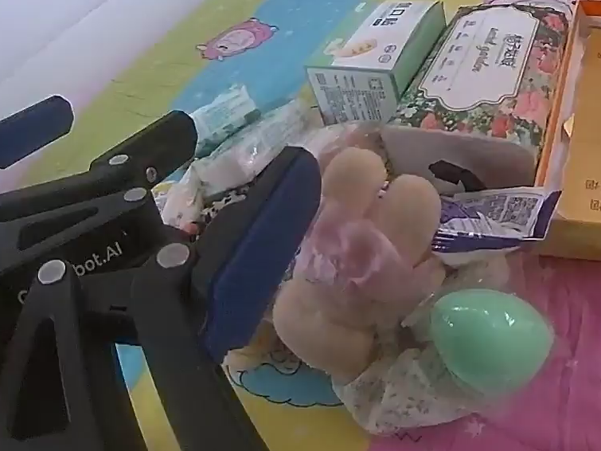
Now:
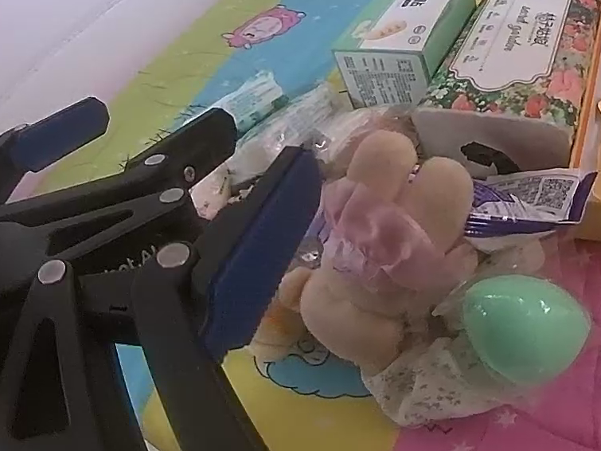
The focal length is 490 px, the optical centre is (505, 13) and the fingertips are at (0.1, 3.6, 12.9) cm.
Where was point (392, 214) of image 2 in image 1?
[363, 229]
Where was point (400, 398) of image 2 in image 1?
[371, 407]
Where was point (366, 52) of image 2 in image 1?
[338, 70]
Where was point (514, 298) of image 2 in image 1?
[480, 310]
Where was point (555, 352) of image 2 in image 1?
[520, 363]
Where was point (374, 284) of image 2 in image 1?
[345, 295]
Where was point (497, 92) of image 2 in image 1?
[464, 111]
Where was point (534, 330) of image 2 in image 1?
[500, 342]
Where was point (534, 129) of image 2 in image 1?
[500, 148]
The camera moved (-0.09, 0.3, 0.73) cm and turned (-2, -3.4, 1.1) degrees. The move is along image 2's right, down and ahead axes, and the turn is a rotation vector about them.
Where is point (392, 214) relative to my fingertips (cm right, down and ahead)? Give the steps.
In image 1: (363, 229)
Lens distortion: too large to triangulate
Depth: about 15.5 cm
Right of the camera: about -3.9 cm
Down from the camera: about 6.9 cm
Offset = (right, down, depth) - fingertips = (-3.9, 6.9, 15.5) - (0.1, 3.6, 12.9) = (-4.0, 3.3, 2.6) cm
If I closed now, would that point be between the fingertips? no
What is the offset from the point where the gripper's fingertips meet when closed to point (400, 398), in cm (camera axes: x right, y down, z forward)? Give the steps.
In image 1: (371, 407)
Lens distortion: too large to triangulate
Depth: about 14.6 cm
Right of the camera: about -4.2 cm
Down from the camera: about 15.2 cm
Offset = (right, down, depth) - fingertips = (-4.2, 15.2, 14.6) - (0.1, 3.6, 12.9) = (-4.3, 11.6, 1.7) cm
If I closed now, would that point be between the fingertips? no
